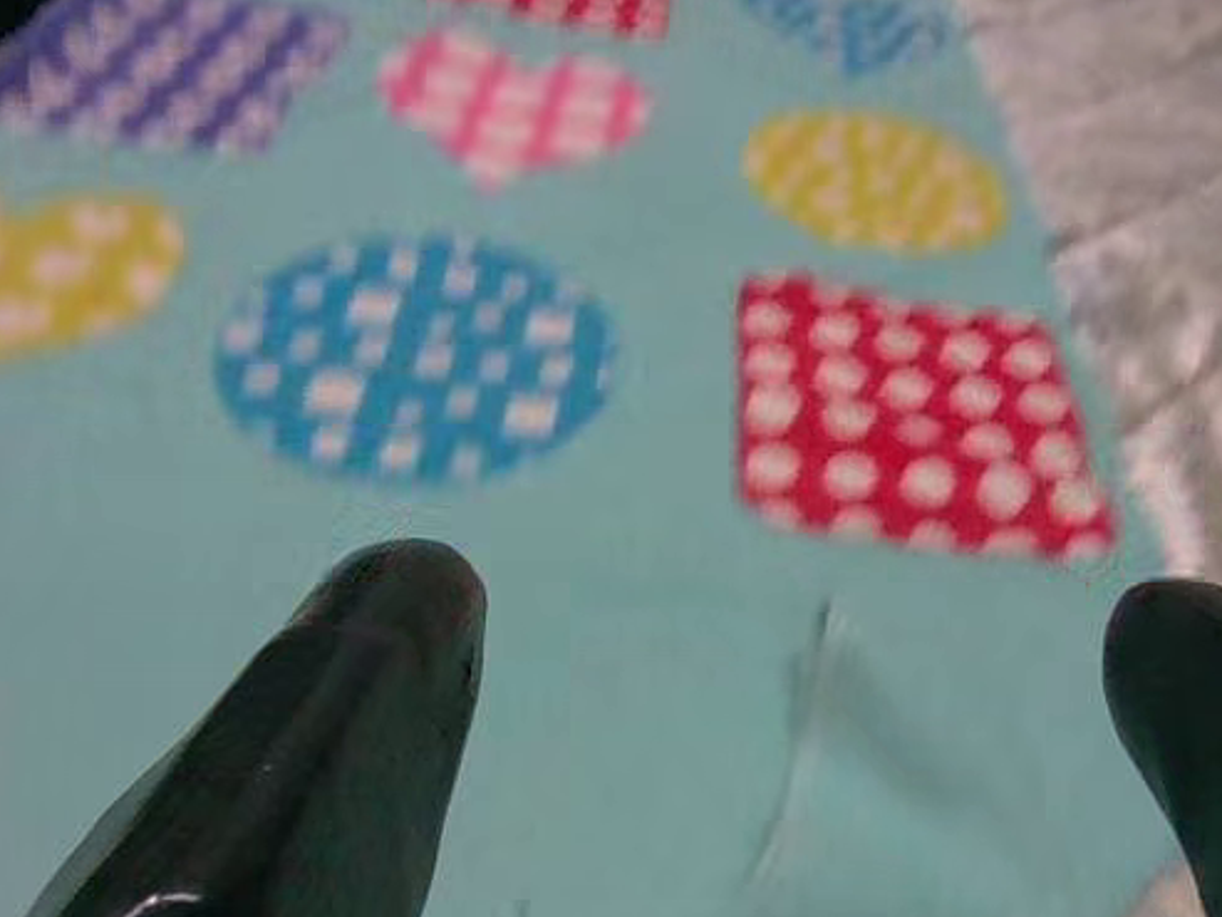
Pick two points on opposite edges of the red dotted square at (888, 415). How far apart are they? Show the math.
Physical size ~ 13.2 cm
Edges: (743, 394), (1084, 445)
Size in pixels = sqrt((1084 - 743)**2 + (445 - 394)**2) = 345 px
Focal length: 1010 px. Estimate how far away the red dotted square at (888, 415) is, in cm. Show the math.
Distance = focal length * physical size / size in pixels = 1010 * 13.2 / 345 = 38.6 cm
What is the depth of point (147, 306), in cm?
33.5
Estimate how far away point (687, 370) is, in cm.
36.4
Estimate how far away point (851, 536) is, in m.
0.325
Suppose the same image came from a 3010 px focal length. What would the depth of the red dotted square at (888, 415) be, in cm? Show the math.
Distance = focal length * physical size / size in pixels = 3010 * 13.2 / 345 = 115.2 cm
